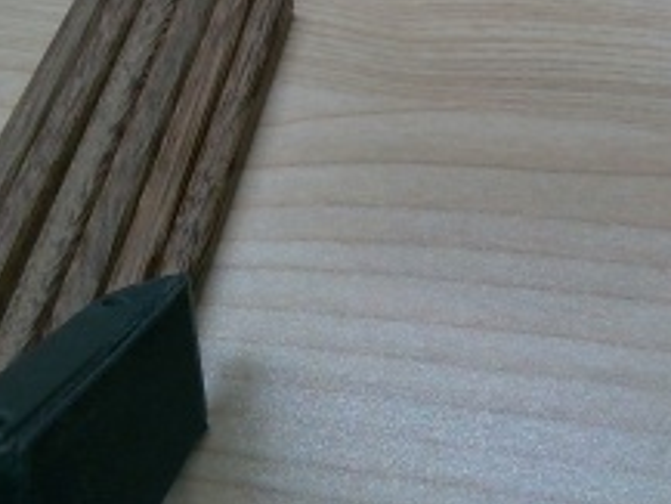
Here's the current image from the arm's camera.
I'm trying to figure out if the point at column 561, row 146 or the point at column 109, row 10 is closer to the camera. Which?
point at column 561, row 146

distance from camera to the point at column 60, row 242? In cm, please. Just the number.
11.4

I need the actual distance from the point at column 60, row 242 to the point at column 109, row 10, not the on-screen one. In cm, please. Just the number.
5.3

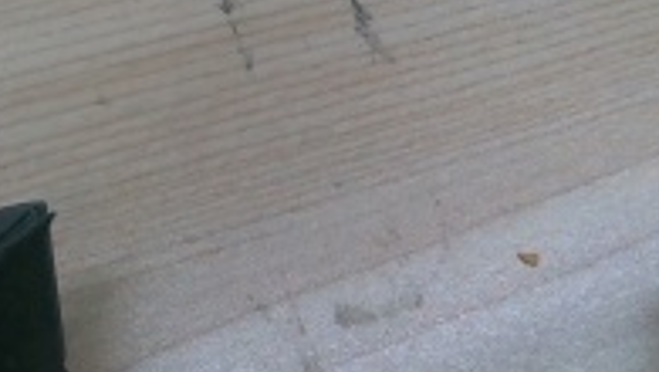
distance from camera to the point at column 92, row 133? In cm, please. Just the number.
11.5

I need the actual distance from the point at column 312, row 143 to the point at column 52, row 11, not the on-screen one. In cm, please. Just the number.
5.3

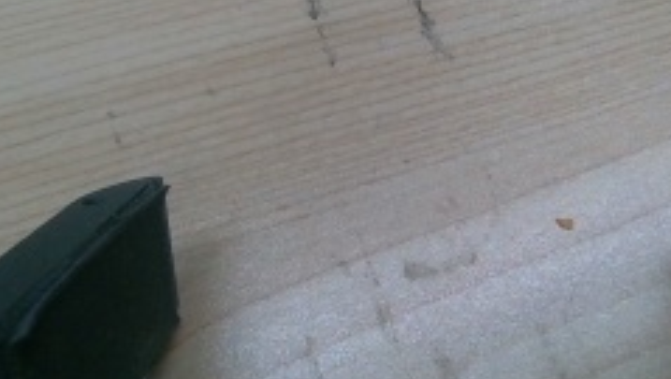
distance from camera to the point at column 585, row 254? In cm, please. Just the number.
10.0

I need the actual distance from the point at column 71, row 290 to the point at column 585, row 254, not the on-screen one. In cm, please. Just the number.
7.7

